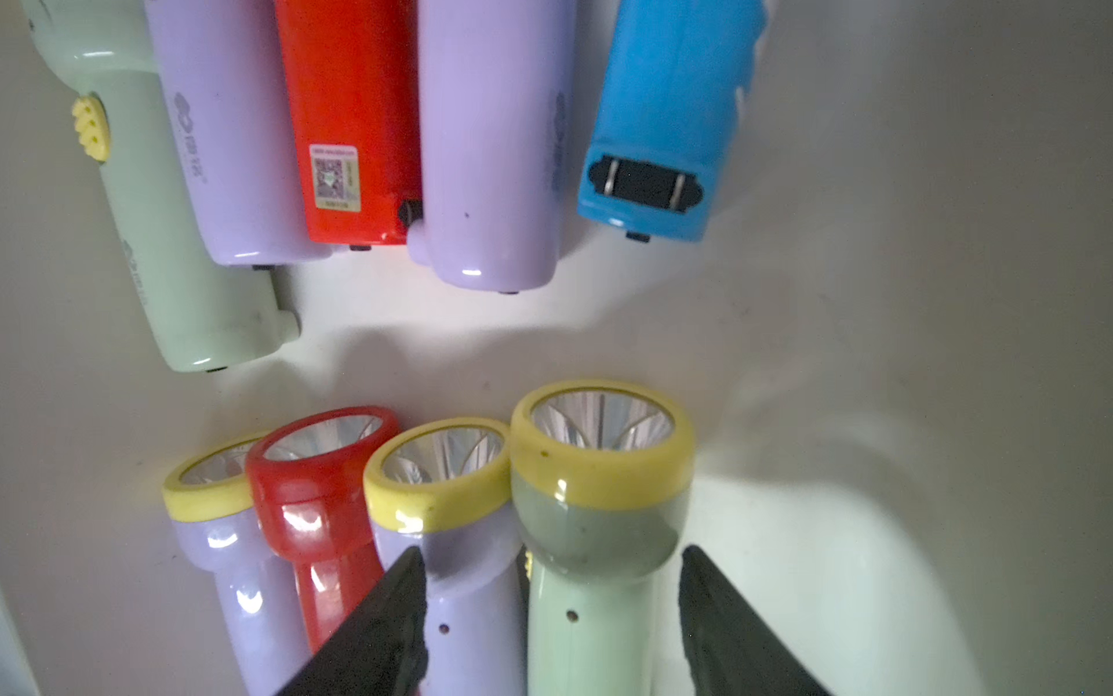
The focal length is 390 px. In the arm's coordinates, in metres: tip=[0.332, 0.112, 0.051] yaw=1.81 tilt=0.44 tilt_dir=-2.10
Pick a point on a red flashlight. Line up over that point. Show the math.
Red flashlight: at (307, 462)
Going straight down, the gripper lands at: (556, 567)
Offset right in the picture ~ -0.078 m
Offset up in the picture ~ 0.014 m
Picture right, in the arm's axes = (cos(yaw), sin(yaw)) = (cos(1.81), sin(1.81)) = (-0.237, 0.972)
Picture up, in the arm's axes = (-sin(yaw), cos(yaw)) = (-0.972, -0.237)
Move = offset right * picture right + offset up * picture up = -0.078 * (-0.237, 0.972) + 0.014 * (-0.972, -0.237) = (0.005, -0.079) m
Target = tip + move = (0.332, 0.112) + (0.005, -0.079) = (0.337, 0.033) m
Distance to move = sqrt(0.005**2 + (-0.079)**2) = 0.079 m
Lined up to begin with (within 0.02 m)? 0.079 >= 0.02, so no
